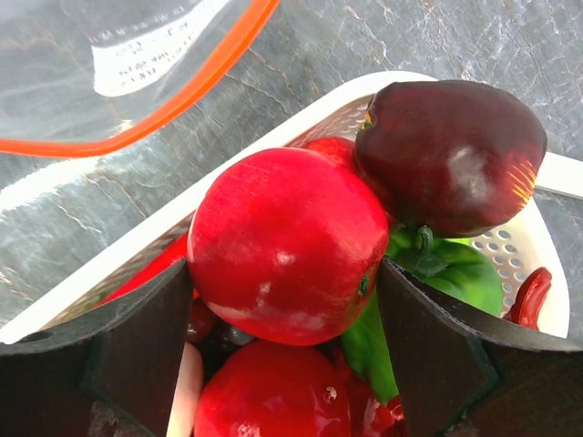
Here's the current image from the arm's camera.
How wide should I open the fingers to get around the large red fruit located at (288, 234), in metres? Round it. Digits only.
0.07
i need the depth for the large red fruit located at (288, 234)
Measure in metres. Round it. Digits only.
0.12
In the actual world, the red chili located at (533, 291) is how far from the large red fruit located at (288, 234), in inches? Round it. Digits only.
6
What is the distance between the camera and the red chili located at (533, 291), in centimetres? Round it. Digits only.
19
